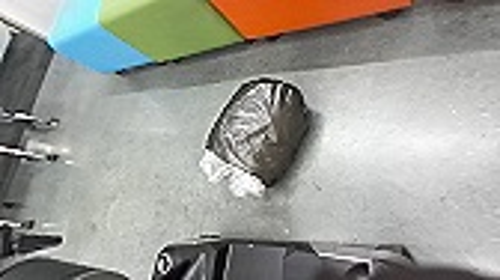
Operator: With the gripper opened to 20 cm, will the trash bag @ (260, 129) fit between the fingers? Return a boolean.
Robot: False
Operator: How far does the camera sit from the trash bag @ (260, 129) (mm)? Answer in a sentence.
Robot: The depth of the trash bag @ (260, 129) is 833 mm.
